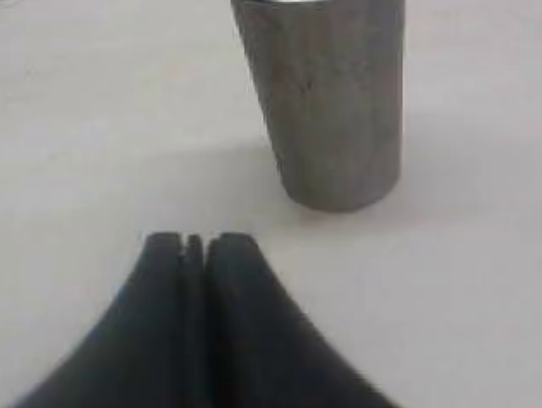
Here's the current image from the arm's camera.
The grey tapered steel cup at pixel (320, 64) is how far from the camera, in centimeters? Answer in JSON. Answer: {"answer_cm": 35.3}
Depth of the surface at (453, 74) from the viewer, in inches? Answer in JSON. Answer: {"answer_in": 19.2}
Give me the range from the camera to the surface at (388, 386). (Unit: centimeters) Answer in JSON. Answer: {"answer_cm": 33.4}
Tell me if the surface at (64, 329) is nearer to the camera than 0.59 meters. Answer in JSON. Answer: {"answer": true}
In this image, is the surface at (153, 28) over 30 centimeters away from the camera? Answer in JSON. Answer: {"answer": true}
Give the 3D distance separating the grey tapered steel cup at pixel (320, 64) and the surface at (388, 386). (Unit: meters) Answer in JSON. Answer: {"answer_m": 0.130}
